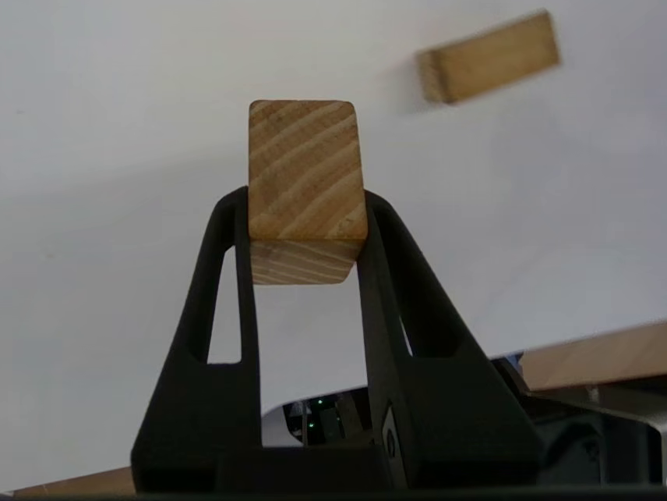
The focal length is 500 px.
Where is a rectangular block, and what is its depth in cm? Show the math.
Location: (467, 66)
Edge pixels: (480, 34), (498, 87)
Apparent size = √((498 - 480)² + (87 - 34)²) = 56 px
Actual size ≈ 2.9 cm
Depth = focal length · actual size / apparent size = 500 · 2.9 / 56 = 25.9 cm
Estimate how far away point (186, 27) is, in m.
0.286
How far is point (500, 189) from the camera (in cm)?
32.5
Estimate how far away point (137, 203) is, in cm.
30.9
